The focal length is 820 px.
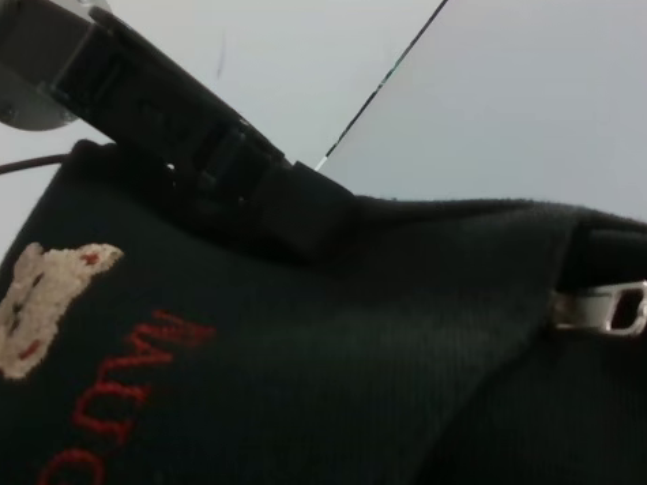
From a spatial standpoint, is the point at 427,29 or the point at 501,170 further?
the point at 427,29

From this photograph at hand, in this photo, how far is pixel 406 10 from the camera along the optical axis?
881 mm

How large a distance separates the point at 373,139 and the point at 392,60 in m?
0.108

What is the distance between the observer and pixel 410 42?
893 millimetres

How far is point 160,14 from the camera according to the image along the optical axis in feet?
2.420

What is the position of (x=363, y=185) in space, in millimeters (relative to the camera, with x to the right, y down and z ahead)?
(39, -55, 806)

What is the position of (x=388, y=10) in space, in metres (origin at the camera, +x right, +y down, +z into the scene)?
(0.068, -0.242, 0.870)

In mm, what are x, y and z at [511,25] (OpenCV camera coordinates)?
(187, -216, 830)

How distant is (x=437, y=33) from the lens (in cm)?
87.9

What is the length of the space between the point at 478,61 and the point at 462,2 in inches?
4.00

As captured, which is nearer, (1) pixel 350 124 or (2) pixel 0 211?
(2) pixel 0 211

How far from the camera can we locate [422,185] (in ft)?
2.510

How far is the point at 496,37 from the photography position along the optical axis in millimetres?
830

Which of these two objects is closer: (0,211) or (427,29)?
(0,211)

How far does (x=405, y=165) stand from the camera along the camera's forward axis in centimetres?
79.3

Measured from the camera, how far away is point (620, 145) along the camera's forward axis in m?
0.681

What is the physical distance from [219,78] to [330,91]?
125mm

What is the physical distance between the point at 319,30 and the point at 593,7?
0.262 meters

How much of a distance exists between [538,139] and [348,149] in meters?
0.203

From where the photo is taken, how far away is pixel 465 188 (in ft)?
2.421

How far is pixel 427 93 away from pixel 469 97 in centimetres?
5.0
